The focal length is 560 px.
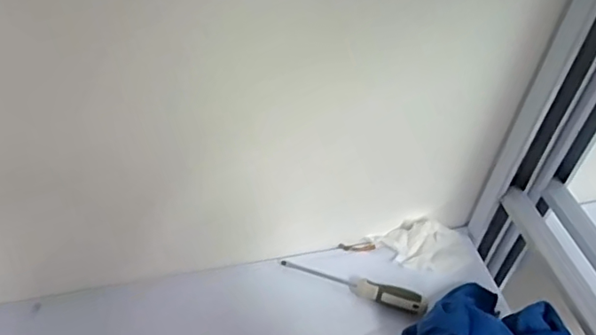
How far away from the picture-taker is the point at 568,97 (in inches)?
24.29

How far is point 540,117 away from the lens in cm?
64.5

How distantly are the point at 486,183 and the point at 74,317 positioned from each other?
1.794 feet

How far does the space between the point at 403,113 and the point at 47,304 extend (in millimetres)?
507

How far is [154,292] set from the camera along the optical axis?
0.717 meters

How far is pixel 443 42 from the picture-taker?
681 mm

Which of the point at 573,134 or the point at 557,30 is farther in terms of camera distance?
the point at 573,134

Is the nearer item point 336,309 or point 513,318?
point 513,318

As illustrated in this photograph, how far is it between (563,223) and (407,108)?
0.242m

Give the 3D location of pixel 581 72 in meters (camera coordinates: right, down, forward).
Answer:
(0.300, -0.101, 0.591)

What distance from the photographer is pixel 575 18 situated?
21.80 inches

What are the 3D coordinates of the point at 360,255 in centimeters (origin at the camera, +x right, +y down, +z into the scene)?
(8.5, 12.0, 75.9)

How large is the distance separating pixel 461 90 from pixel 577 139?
146 millimetres

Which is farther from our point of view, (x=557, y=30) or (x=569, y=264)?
(x=569, y=264)

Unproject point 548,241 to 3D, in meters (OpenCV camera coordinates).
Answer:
(0.305, 0.090, 0.680)

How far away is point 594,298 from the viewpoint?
2.115 feet

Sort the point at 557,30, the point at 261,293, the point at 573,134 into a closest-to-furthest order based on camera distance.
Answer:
1. the point at 557,30
2. the point at 573,134
3. the point at 261,293

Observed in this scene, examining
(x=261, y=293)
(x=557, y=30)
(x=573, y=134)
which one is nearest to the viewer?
(x=557, y=30)

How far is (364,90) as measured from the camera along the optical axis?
761 millimetres

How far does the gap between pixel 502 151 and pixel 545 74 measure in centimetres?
12.0

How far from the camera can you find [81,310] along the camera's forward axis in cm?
68.7

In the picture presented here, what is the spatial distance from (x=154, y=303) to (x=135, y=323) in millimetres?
33

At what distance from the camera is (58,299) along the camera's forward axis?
67.8 centimetres
